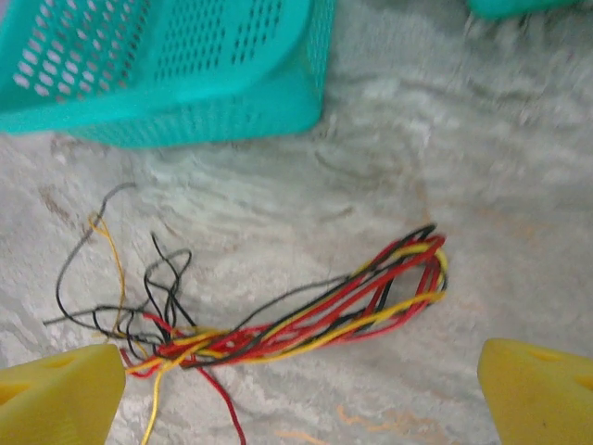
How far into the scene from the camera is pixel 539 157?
0.19 metres

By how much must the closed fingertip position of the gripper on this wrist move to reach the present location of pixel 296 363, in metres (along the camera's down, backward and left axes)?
(0.048, -0.120, 0.002)

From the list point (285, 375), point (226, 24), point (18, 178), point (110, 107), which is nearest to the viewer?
point (110, 107)

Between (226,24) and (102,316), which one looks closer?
(102,316)

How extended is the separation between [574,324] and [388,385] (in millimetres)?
92

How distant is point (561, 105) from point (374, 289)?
5.61 inches

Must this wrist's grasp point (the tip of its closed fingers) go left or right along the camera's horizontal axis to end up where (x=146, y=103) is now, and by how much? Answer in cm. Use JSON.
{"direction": "left", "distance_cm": 7.3}

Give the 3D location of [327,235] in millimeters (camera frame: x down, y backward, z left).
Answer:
(8, -229, -19)

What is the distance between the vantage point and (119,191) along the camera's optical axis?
322 millimetres

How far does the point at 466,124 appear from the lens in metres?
0.21

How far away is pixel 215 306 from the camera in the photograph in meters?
0.25

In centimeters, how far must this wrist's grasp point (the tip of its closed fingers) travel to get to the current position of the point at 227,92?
11.4

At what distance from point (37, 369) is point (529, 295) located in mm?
197

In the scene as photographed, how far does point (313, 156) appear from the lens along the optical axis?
0.819ft

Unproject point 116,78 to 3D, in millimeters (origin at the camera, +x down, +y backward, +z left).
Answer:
(-133, -330, 167)

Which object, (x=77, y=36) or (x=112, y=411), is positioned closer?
(x=112, y=411)

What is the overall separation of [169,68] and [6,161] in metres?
0.25

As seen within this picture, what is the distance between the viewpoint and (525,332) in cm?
17.2

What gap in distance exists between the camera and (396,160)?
0.22 meters

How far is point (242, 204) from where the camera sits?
0.862 ft

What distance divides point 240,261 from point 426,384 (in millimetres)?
136

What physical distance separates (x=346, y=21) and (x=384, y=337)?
22.8 cm

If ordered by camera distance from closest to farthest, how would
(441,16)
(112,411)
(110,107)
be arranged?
(112,411) → (110,107) → (441,16)

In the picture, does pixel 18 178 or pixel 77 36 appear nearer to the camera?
pixel 77 36

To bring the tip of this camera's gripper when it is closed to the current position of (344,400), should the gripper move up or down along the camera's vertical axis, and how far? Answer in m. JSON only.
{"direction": "down", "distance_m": 0.062}

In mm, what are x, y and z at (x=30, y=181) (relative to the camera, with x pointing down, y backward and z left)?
(-45, -388, 290)

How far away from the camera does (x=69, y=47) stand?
29.9 cm
